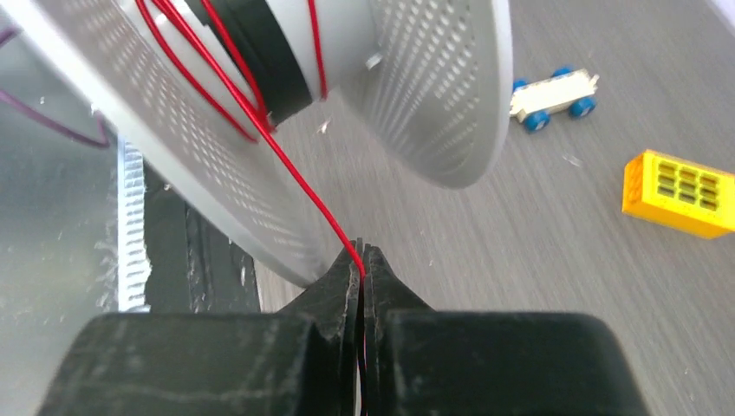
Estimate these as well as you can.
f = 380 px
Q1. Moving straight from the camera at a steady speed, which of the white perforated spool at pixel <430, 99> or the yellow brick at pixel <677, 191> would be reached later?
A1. the yellow brick

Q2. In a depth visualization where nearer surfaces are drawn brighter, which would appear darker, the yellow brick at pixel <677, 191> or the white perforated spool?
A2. the yellow brick

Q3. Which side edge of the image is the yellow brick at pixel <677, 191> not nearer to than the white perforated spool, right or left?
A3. left

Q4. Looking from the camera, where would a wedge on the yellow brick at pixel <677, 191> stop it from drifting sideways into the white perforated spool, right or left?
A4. left

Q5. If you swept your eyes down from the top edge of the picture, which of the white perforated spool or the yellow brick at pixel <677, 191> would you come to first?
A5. the white perforated spool

